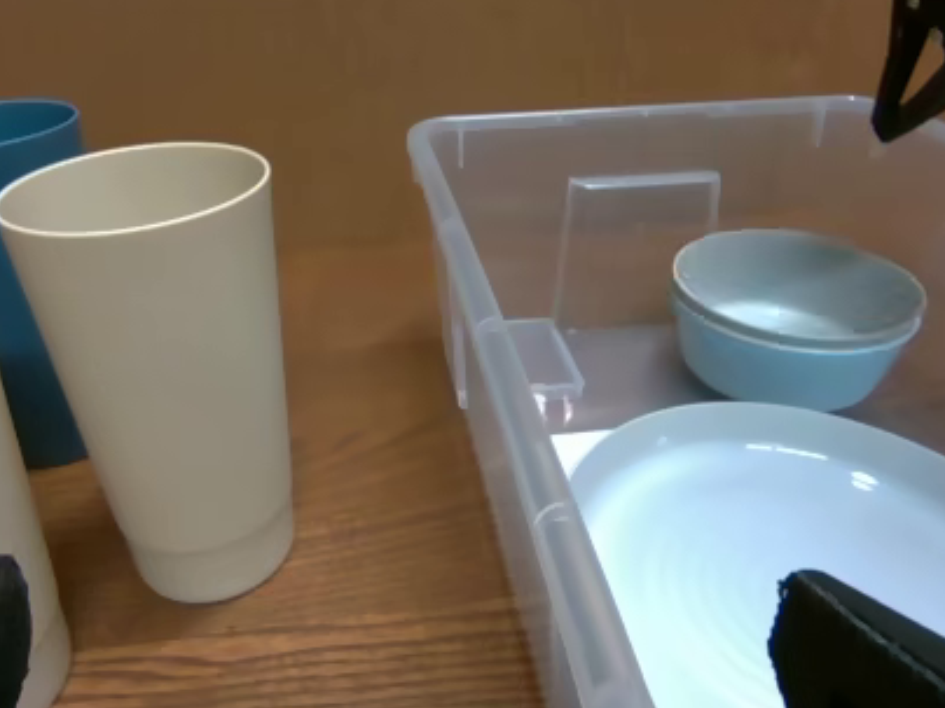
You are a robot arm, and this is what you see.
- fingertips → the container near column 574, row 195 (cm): 37.9
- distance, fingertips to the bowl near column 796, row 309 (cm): 40.6
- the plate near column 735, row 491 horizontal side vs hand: right
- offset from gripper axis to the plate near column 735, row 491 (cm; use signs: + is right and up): [14.0, -13.4]
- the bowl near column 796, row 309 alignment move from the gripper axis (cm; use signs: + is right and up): [22.2, -10.9]
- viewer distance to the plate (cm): 32.4
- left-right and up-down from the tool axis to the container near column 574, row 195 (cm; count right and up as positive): [9.7, -5.4]
